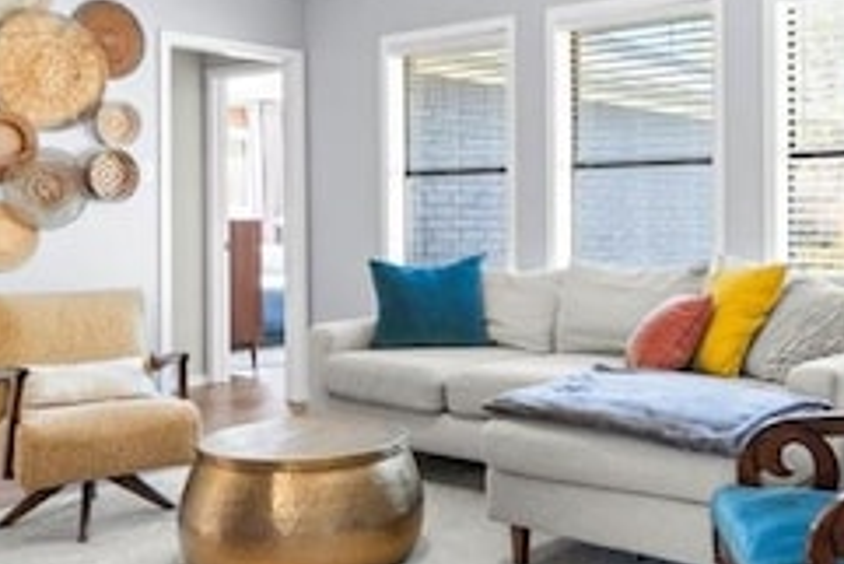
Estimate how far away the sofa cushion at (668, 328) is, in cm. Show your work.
Opposite edges: (627, 367), (710, 298)
Actual span ≈ 42.1 cm
Apparent span = √((710 - 627)² + (367 - 298)²) = 108 px
Focal length ≈ 1040 px
Distance from the camera = focal length · actual span / apparent span = 1040 · 42.1 / 108 = 405.4 cm
